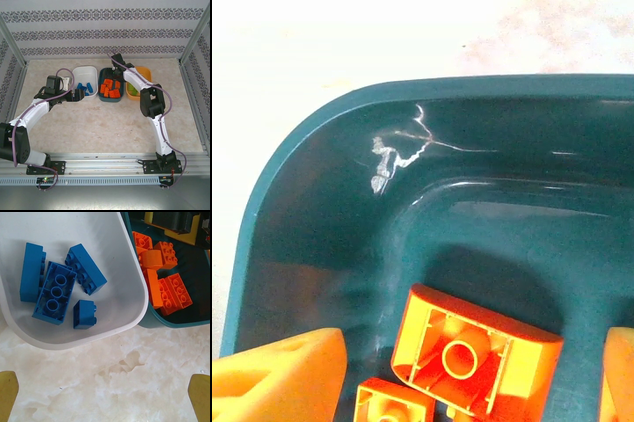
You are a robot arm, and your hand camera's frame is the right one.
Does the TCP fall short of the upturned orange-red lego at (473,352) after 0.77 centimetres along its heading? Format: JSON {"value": true}
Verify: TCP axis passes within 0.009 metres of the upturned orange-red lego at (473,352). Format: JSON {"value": false}
